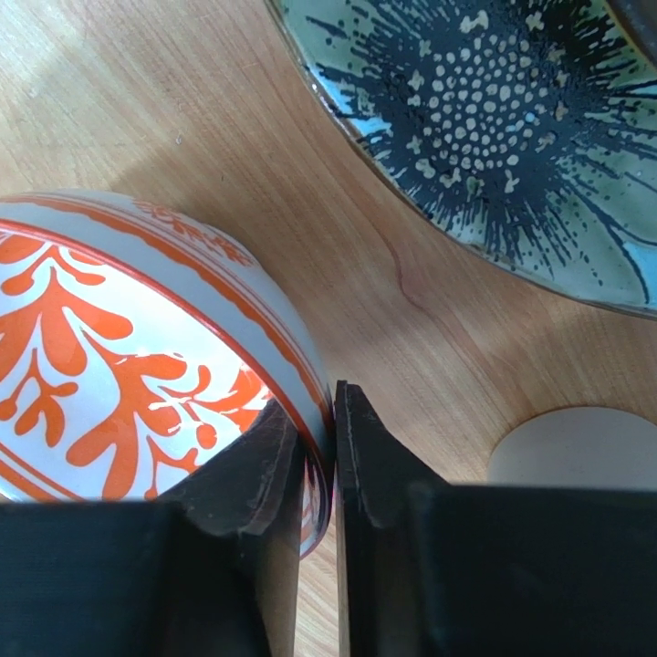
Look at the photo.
Right now, the pale teal flowered plate at x=509, y=192 is 6.7 cm from the gripper tips.
The TCP must translate sideways to align with the small red-and-white patterned ceramic bowl at x=57, y=356, by 7.6 cm left.
The remaining forward travel before the fingers are even with the small red-and-white patterned ceramic bowl at x=57, y=356 is 2.0 cm.
